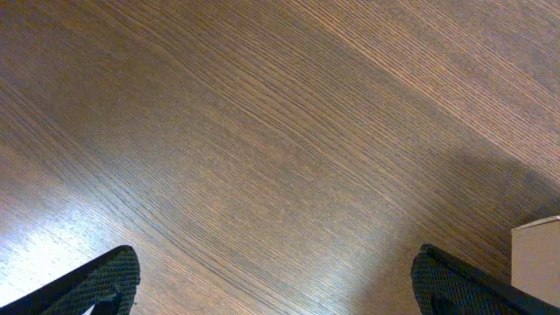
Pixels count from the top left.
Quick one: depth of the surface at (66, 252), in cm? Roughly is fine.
31 cm
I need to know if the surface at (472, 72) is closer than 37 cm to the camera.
Yes
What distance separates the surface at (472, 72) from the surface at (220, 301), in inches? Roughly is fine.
14 in
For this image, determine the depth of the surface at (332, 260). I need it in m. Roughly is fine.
0.29 m
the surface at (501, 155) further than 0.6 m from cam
No
